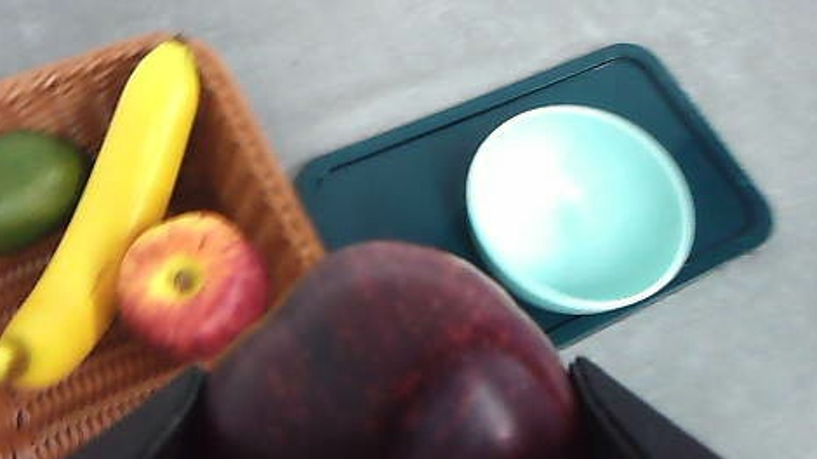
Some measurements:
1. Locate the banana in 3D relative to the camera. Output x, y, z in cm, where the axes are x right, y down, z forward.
(-14.7, 5.3, 36.0)
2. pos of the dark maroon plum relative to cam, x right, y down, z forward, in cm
(0.0, 3.0, 9.5)
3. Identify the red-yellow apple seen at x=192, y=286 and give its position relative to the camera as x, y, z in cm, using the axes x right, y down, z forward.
(-9.1, 4.1, 36.0)
